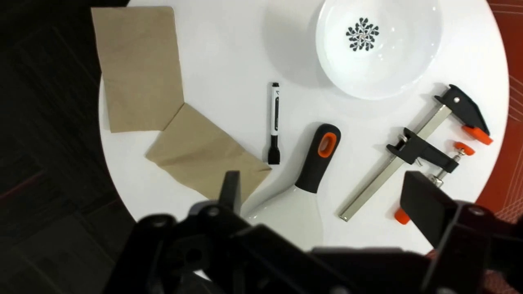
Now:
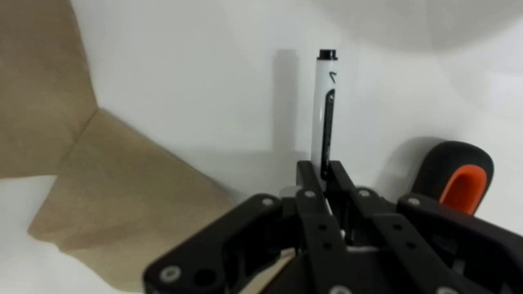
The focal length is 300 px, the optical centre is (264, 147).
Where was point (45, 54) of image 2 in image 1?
[167, 82]
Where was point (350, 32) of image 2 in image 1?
[285, 79]
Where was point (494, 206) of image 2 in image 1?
[347, 153]
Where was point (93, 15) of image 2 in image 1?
[187, 68]
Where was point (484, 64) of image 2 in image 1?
[337, 93]
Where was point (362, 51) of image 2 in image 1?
[290, 86]
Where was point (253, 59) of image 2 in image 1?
[248, 87]
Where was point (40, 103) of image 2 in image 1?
[161, 101]
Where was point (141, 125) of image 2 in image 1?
[200, 111]
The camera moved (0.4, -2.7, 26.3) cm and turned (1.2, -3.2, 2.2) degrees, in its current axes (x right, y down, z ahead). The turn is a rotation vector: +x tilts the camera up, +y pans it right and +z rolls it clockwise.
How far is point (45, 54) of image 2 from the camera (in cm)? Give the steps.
Same point in image 1: (167, 82)
Lens distortion: small
With the camera's turn undone = (167, 82) rotated by (-1.2, 3.2, -2.2) degrees = (183, 93)
Shift in x = 183 - 45 = 138 px
Pixels from centre = 183 - 264 = -81 px
Depth = (focal length · move right - pixels from centre · move ahead) / shift = (300 · 0.4 - (-81) · 26.3) / 138 = (120 - (-2130.3)) / 138 = 2250.3 / 138 = 16.3 cm
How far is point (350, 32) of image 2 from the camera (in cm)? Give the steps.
Same point in image 1: (285, 79)
Lens distortion: small
With the camera's turn undone = (285, 79) rotated by (-1.2, 3.2, -2.2) degrees = (299, 84)
Shift in y = 84 - 32 = 52 px
Pixels from centre = 84 - 147 = -63 px
Depth = (focal length · move down - pixels from centre · move ahead) / shift = (300 · (-2.7) - (-63) · 26.3) / 52 = (-810 - (-1656.9)) / 52 = 846.9 / 52 = 16.3 cm
